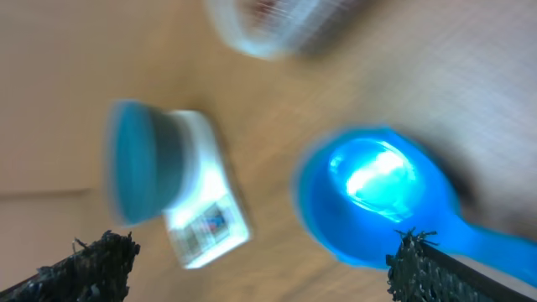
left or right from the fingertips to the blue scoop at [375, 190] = right
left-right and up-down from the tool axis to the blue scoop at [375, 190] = right: 8.1 centimeters, down: 4.0 centimeters
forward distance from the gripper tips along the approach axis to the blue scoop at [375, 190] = 10.0 centimeters
